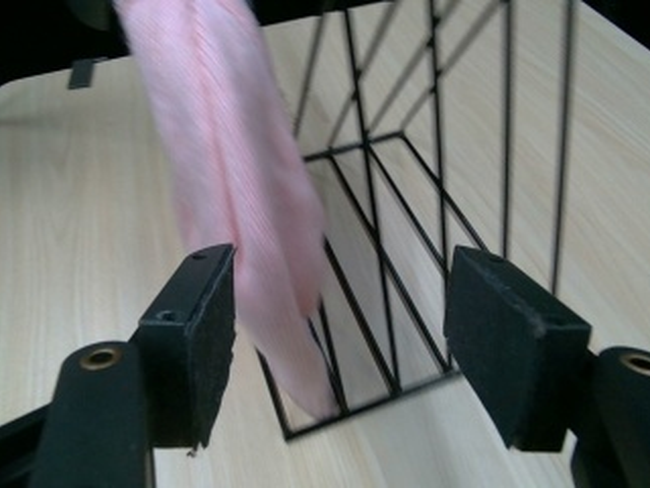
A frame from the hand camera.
Estimate how far from the lens the surface at (133, 84) is. Measure in metres.
0.407 metres
Estimate how far from the lens the surface at (360, 210) is. Measure in metres.
0.313 metres
Estimate how far from the lens the surface at (246, 352) is. Measure in metres.
0.258 metres
Estimate how far from the lens the surface at (577, 167) is. Measure in metres.
0.339 metres
Estimate how far from the lens the surface at (378, 127) is. Measure in metres.
0.367 metres
